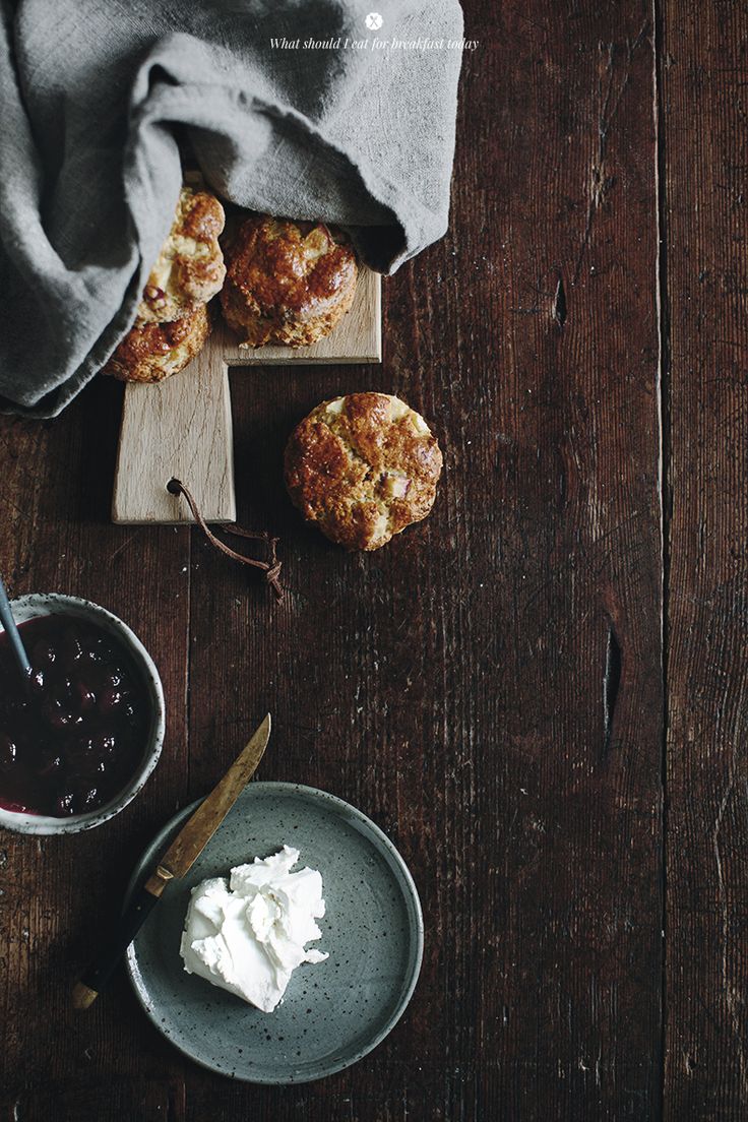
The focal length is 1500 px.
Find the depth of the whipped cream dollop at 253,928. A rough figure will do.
Looks like 73 cm.
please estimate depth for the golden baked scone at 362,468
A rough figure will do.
Somewhere near 74 cm.
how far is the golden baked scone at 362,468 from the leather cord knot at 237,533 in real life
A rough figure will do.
I get 7 cm.
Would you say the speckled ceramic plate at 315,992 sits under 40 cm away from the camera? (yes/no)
No.
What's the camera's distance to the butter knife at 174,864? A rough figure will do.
Around 74 cm.
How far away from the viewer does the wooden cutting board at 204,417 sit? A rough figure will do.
Close to 75 cm.
